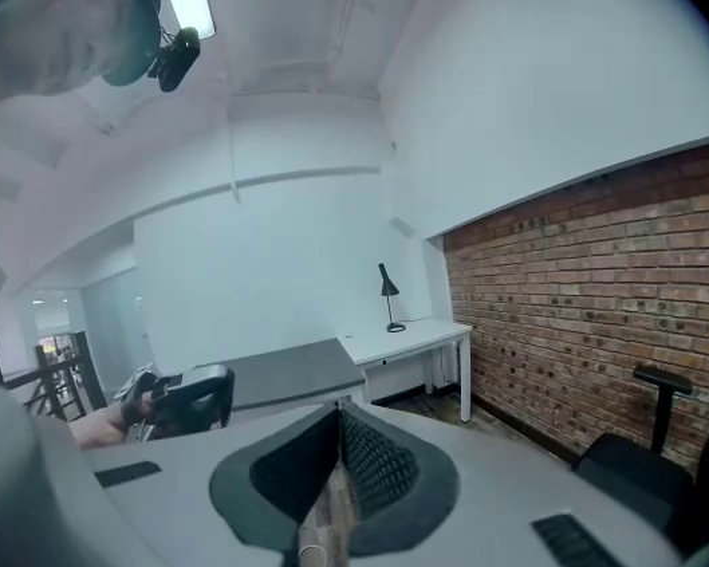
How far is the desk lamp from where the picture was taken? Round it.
About 1.4 m

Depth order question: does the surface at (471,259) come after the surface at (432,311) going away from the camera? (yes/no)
No

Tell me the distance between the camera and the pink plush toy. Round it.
I'd need a view that shows the pink plush toy, and this one doesn't.

